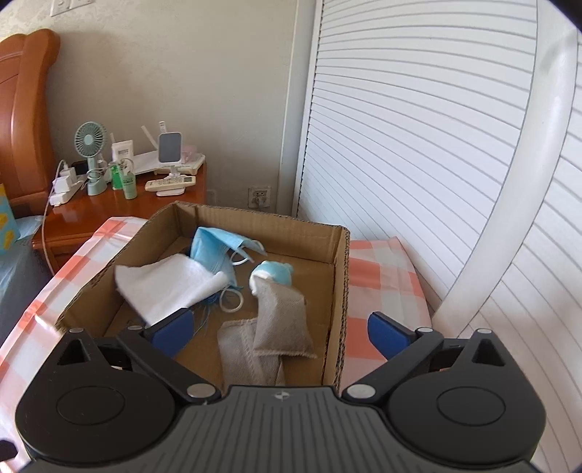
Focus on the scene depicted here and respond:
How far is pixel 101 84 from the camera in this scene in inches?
24.11

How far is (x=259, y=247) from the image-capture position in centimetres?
33.3

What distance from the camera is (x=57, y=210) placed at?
56.8cm

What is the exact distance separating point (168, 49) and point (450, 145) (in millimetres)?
826

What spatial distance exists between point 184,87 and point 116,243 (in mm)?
605

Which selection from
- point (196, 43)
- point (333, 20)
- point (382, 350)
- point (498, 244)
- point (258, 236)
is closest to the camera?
point (382, 350)

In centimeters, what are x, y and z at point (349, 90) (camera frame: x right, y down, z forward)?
(16.2, -38.4, 56.0)

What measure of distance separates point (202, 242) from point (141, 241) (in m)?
0.080

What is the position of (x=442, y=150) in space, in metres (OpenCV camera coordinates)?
(0.236, -0.147, 0.330)

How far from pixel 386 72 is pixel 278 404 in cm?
55.6

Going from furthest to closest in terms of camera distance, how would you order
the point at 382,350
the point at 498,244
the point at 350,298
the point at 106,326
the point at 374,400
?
the point at 350,298
the point at 106,326
the point at 498,244
the point at 382,350
the point at 374,400

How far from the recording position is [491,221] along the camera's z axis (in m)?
0.230

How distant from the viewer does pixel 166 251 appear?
0.372m

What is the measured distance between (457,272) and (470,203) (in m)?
0.100

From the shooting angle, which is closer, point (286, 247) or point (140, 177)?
point (286, 247)

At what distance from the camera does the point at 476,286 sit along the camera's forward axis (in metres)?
0.257

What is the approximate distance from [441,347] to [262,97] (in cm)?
92.2

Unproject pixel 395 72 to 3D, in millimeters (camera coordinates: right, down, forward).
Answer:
(208, -325, 386)

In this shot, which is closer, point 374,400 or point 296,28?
point 374,400

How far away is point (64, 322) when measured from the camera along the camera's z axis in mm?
189

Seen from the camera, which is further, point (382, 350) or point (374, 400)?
point (382, 350)

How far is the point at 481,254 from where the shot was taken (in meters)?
0.249

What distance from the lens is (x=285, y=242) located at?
37.8cm
